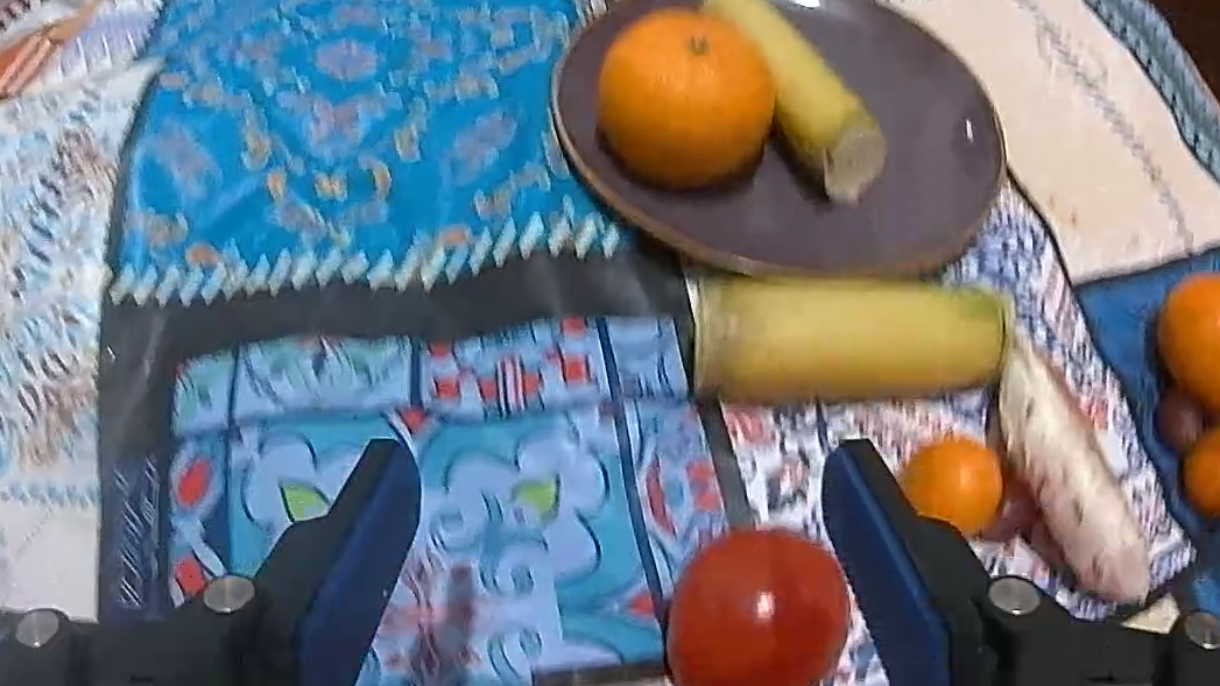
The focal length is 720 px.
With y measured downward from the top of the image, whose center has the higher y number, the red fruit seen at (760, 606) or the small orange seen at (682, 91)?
The red fruit.
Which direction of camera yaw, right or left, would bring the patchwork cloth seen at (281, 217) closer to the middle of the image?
Left.
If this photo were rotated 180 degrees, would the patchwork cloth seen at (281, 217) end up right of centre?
Yes.
